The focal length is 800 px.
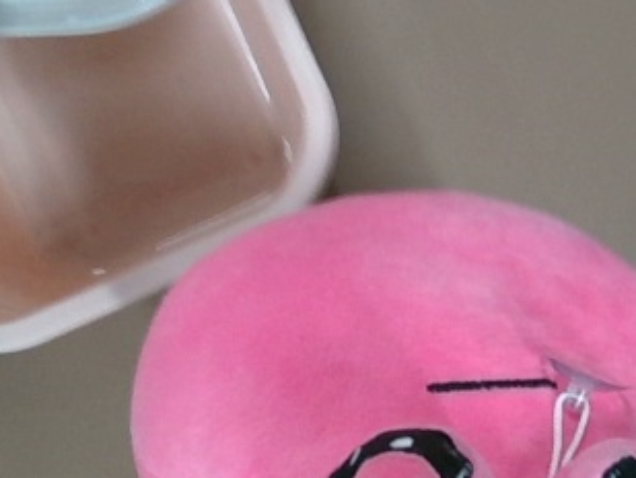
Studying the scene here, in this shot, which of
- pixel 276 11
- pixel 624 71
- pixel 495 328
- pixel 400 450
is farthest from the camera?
pixel 624 71

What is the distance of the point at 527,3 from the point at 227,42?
0.203m

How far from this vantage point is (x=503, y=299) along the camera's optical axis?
0.210 m

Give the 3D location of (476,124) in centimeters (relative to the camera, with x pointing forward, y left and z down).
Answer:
(53.6, -10.8, -7.8)

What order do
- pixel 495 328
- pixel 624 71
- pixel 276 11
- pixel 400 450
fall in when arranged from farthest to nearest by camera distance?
pixel 624 71 > pixel 276 11 > pixel 495 328 > pixel 400 450

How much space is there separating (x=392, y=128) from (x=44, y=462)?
12.56 inches

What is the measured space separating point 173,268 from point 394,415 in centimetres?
24.1

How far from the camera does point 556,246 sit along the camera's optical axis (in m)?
0.228

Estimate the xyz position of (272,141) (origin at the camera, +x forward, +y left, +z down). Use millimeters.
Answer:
(539, 28, -64)

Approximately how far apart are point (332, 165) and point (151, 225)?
0.124 meters

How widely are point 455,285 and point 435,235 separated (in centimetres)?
1.8

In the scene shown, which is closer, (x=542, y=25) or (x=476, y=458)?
(x=476, y=458)

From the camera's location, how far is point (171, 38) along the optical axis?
1.794 feet

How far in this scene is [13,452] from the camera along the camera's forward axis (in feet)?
1.827

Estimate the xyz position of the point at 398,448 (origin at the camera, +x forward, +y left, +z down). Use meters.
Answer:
(0.162, -0.017, 0.043)

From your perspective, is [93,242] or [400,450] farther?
[93,242]

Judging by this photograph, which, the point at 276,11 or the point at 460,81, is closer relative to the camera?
the point at 276,11

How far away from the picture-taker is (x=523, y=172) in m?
0.532

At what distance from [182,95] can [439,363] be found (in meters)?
0.390

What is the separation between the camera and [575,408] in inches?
7.18

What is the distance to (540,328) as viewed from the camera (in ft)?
0.667

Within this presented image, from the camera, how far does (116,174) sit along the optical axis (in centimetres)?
54.8

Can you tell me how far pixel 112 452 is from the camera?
55.0cm
